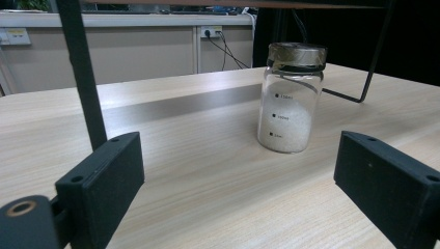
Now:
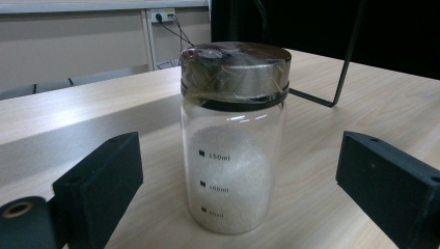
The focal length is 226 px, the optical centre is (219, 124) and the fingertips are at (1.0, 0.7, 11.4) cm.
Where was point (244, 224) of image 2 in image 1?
[293, 146]
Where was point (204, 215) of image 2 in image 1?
[271, 138]
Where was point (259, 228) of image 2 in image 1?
[302, 153]
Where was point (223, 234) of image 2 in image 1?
[280, 152]
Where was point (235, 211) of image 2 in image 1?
[289, 134]
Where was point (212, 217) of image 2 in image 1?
[275, 138]
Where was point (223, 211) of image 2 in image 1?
[283, 134]
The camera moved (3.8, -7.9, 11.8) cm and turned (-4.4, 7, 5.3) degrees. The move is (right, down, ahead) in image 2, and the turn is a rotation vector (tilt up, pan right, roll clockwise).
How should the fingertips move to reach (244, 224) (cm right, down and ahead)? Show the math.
Same point in image 1: (293, 146)
Lens distortion: small
Without the rotation = (293, 146) rotated by (4.4, -7, -5.3) degrees = (264, 123)
Parallax in y = 123 - 224 = -101 px
Pixels from centre = 123 - 124 = -1 px
Depth = (focal length * move down - pixels from centre * move ahead) / parallax = (226 * (-7.9) - (-1) * 11.8) / (-101) = (-1785.4 - (-11.8)) / (-101) = -1773.6 / (-101) = 17.6 cm
Right of the camera = (x - centre x) * depth / focal length = (244 - 219) * 17.6 / 226 = 1.9 cm
Down from the camera = (y - centre y) * depth / focal length = (224 - 124) * 17.6 / 226 = 7.8 cm
Offset = (right, down, depth) - fingertips = (1.9, 7.8, 17.6) - (1.0, 0.7, 11.4) = (0.9, 7.1, 6.2) cm
Between the fingers? no
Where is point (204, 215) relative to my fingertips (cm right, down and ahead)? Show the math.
Same point in image 1: (271, 138)
Lens distortion: small
Without the rotation = (271, 138) rotated by (4.4, -7, -5.3) degrees = (243, 117)
Parallax in y = 117 - 215 = -98 px
Pixels from centre = 117 - 124 = -7 px
Depth = (focal length * move down - pixels from centre * move ahead) / parallax = (226 * (-7.9) - (-7) * 11.8) / (-98) = (-1785.4 - (-82.6)) / (-98) = -1702.8 / (-98) = 17.4 cm
Right of the camera = (x - centre x) * depth / focal length = (204 - 219) * 17.4 / 226 = -1.2 cm
Down from the camera = (y - centre y) * depth / focal length = (215 - 124) * 17.4 / 226 = 7.0 cm
Offset = (right, down, depth) - fingertips = (-1.2, 7.0, 17.4) - (1.0, 0.7, 11.4) = (-2.2, 6.3, 6.0) cm
Between the fingers? no
